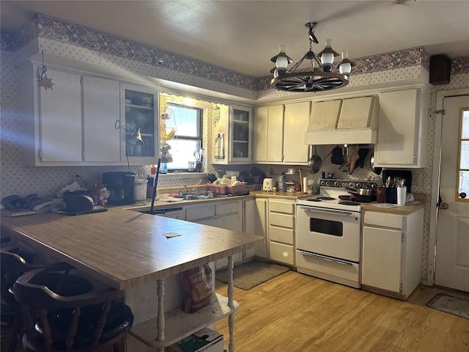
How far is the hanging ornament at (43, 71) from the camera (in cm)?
264.5
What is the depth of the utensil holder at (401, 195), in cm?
335.9
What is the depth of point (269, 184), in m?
4.61
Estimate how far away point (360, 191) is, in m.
3.65
